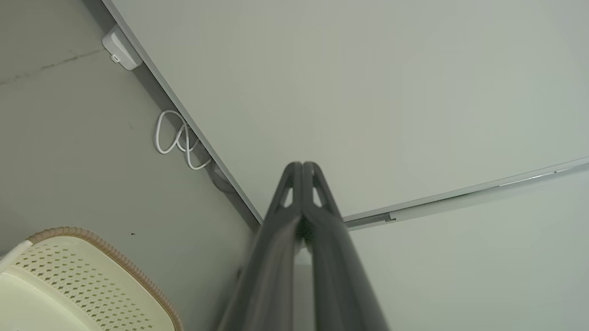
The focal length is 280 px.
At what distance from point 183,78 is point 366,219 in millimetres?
702

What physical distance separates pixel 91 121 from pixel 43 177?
15.7 cm

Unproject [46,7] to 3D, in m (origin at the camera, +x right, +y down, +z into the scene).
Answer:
(-0.504, -0.321, 0.554)

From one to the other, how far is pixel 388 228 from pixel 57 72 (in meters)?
0.96

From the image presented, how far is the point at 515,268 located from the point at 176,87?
1270mm

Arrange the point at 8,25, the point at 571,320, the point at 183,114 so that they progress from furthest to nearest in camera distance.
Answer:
the point at 571,320 → the point at 183,114 → the point at 8,25

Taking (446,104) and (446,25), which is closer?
(446,25)

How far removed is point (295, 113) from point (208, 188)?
0.37 meters

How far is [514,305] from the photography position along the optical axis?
1.09 m

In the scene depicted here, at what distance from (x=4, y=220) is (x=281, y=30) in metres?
0.58

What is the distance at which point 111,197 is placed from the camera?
0.59m

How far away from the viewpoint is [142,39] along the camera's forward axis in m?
0.66

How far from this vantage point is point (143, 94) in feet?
2.44

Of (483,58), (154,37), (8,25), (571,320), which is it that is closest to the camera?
(8,25)

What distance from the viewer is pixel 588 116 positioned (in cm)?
63.6

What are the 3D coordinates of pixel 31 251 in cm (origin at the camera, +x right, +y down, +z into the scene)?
(-34.4, 11.2, 37.6)

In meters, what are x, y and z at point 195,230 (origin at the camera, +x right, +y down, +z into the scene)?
(-0.268, 0.175, 0.784)

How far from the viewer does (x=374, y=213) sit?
0.92 metres

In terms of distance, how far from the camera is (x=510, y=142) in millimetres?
708

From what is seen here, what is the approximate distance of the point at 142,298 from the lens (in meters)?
0.45

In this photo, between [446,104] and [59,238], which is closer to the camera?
[59,238]

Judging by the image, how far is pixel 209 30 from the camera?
631 millimetres

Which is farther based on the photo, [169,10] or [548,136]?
[548,136]
